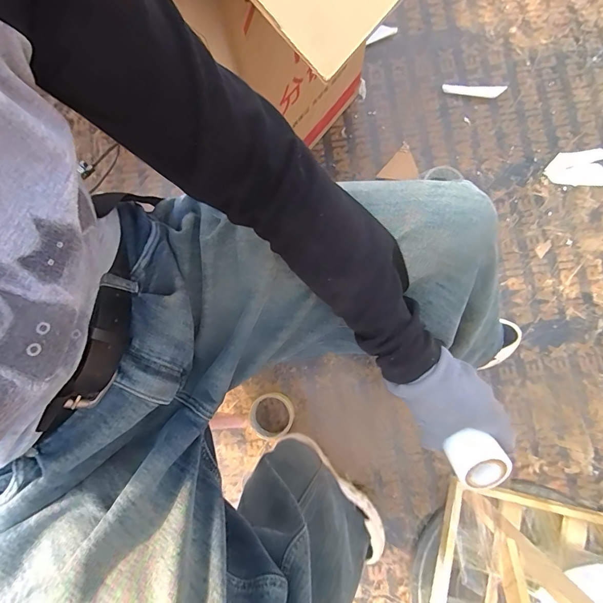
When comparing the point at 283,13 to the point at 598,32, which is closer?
the point at 283,13

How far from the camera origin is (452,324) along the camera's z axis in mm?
405

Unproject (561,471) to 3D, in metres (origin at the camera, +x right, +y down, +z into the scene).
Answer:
(0.505, 0.331, 0.753)

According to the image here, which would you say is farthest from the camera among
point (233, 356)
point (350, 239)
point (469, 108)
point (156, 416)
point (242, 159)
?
point (469, 108)

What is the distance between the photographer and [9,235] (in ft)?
0.69

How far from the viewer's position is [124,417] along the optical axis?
0.36 m

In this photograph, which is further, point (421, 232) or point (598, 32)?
point (598, 32)

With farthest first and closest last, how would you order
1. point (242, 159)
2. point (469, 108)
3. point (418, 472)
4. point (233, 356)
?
point (469, 108) > point (418, 472) > point (233, 356) > point (242, 159)

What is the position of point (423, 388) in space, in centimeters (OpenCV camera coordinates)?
(11.2, 8.0, 35.6)

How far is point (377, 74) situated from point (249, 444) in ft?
2.86

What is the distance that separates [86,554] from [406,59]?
1043 mm

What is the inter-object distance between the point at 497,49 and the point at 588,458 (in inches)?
35.30

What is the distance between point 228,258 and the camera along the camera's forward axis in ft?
1.33

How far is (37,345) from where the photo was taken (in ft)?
0.74

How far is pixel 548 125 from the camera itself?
0.86 meters

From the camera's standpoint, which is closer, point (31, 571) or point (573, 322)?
point (31, 571)

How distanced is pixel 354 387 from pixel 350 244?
1.711 ft

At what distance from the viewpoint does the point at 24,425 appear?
299 mm

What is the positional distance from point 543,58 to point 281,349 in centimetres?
94.5

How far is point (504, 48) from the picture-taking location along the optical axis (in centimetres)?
88.1

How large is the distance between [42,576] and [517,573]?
1.675ft

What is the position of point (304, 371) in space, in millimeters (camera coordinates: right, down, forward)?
(7, 144, 798)

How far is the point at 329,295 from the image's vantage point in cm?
35.1
